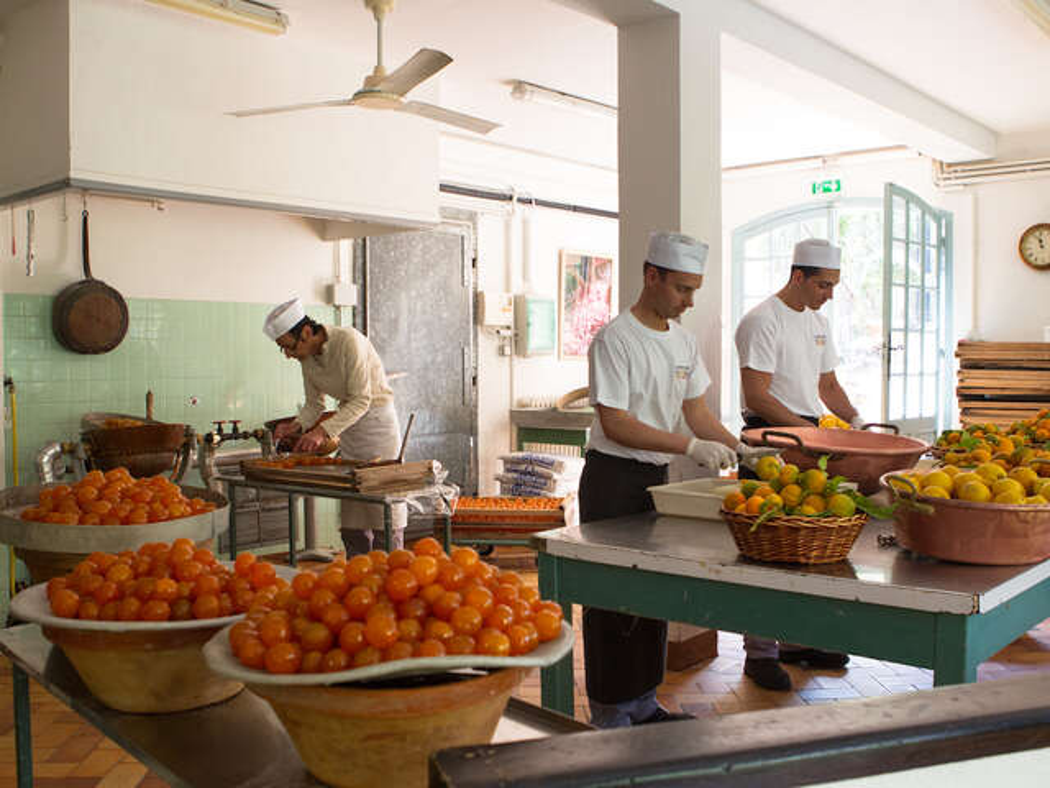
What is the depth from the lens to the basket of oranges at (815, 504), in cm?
224.2
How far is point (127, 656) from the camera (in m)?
1.563
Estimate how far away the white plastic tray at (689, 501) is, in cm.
296.7
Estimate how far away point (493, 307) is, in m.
8.227
